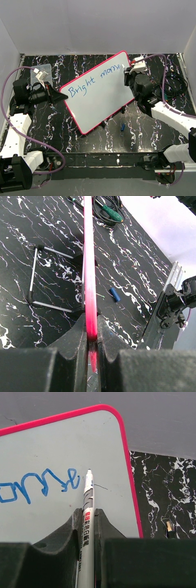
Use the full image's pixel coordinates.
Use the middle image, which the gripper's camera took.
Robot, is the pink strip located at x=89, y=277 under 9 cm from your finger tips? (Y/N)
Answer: Y.
